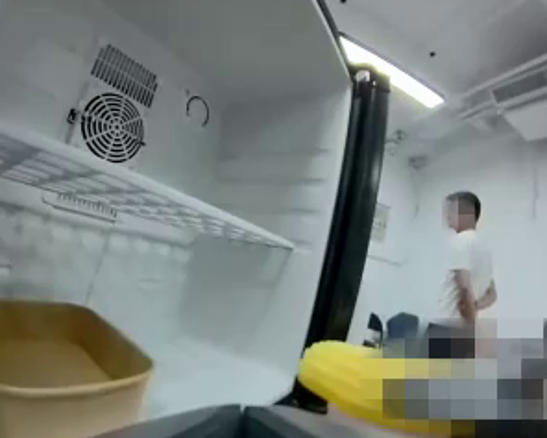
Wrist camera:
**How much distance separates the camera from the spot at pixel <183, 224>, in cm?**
Around 33.3 centimetres

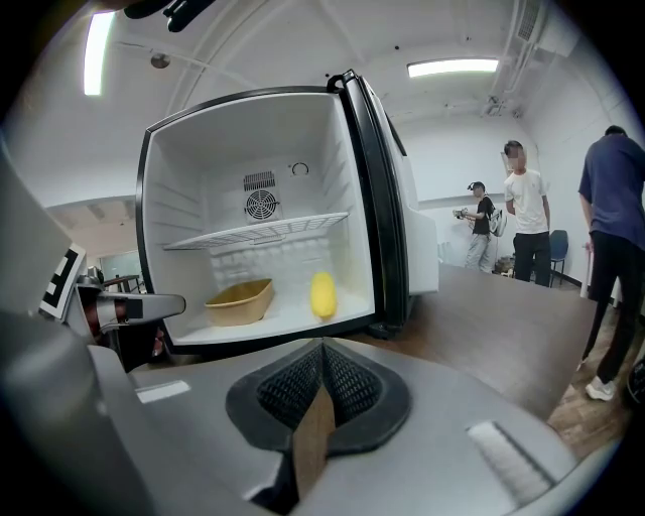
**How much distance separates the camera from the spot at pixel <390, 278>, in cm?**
Around 21.4 centimetres

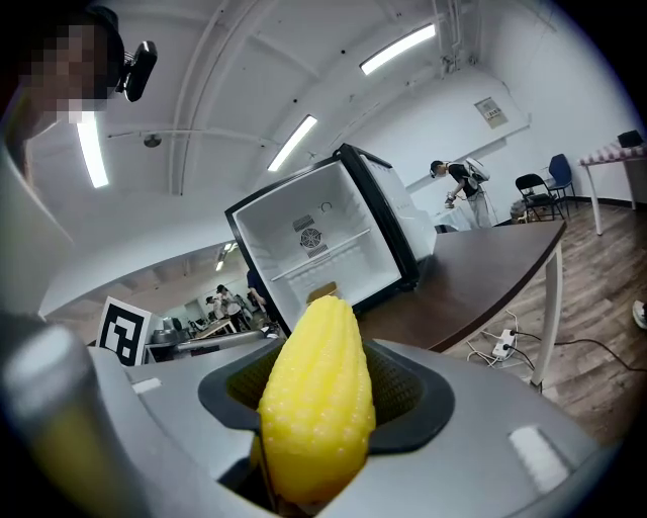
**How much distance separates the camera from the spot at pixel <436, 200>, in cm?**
Around 247.9 centimetres

